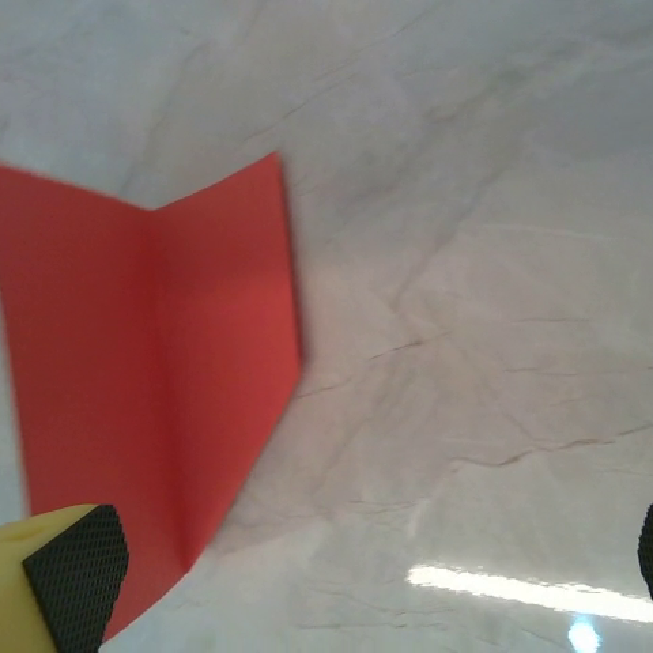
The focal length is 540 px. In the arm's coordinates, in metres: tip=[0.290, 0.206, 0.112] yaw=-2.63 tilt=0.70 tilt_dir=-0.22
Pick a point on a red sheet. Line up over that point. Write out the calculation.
Red sheet: pixel (151, 320)
Where the gripper would land: (543, 426)
Offset right in the image ~ -0.192 m
Offset up in the image ~ 0.039 m
Image right, in the arm's axes = (cos(yaw), sin(yaw)) = (cos(-2.63), sin(-2.63)) = (-0.872, -0.490)
Image up, in the arm's axes = (-sin(yaw), cos(yaw)) = (0.490, -0.872)
Move = offset right * image right + offset up * image up = -0.192 * (-0.872, -0.490) + 0.039 * (0.490, -0.872) = (0.187, 0.060) m
Target = tip + move = (0.290, 0.206) + (0.187, 0.060) = (0.477, 0.266) m
Length of the move = sqrt(0.187**2 + 0.060**2) = 0.196 m
Lined up already (within 0.02 m)? 0.196 >= 0.02, so no
